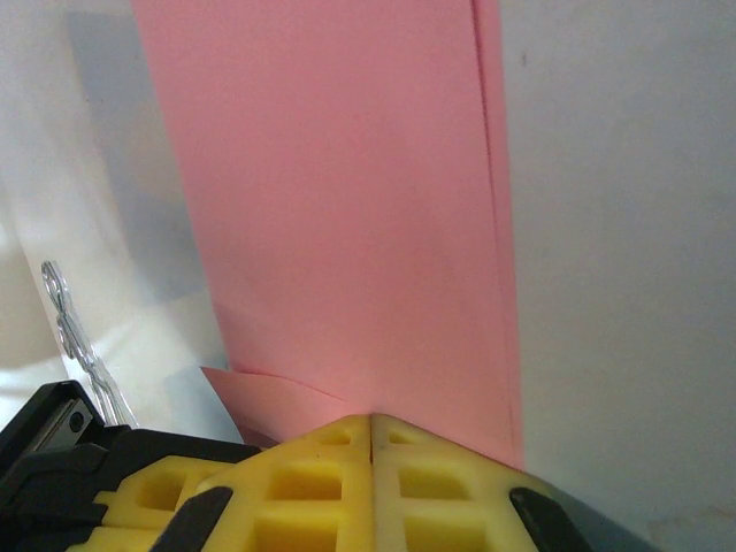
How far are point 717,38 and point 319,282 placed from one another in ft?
0.228

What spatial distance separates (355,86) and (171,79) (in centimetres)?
6.8

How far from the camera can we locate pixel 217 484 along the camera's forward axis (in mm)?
65

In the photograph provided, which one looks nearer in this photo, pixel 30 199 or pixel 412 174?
pixel 412 174

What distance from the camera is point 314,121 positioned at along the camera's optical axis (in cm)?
7.7

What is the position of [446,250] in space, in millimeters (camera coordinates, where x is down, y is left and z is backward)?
(-4, -12, -65)

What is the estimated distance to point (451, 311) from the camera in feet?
0.223

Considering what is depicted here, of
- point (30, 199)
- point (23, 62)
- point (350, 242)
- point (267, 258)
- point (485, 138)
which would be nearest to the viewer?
point (485, 138)

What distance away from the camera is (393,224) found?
71 millimetres

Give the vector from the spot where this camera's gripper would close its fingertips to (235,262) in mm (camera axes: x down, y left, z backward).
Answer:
(-37, 35, -24)

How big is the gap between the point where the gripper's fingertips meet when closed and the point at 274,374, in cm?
3.8

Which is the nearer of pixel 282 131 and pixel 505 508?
pixel 505 508

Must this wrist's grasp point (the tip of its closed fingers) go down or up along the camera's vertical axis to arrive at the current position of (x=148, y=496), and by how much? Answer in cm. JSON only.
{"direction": "down", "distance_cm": 1.9}

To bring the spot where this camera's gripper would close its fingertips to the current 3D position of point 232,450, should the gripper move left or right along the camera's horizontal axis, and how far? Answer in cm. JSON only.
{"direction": "left", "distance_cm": 3.7}

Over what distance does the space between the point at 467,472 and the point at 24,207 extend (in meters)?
0.510

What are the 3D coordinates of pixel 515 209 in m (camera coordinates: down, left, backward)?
(-0.008, -0.018, -0.056)

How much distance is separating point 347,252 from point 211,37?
5.5 centimetres

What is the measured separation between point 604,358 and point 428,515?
3.0 cm

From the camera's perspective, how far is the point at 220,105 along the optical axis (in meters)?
0.099

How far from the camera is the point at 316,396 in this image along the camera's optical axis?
107mm

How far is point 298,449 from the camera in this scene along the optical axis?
0.075 meters

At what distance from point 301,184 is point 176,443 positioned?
0.266 ft

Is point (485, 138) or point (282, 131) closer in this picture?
point (485, 138)

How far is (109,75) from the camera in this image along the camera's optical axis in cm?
14.4

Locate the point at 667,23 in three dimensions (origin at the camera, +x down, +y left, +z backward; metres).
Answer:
(-0.023, -0.028, -0.041)

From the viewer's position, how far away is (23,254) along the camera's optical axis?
0.580 meters

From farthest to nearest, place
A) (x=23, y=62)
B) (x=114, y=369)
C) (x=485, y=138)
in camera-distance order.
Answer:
(x=114, y=369) > (x=23, y=62) > (x=485, y=138)
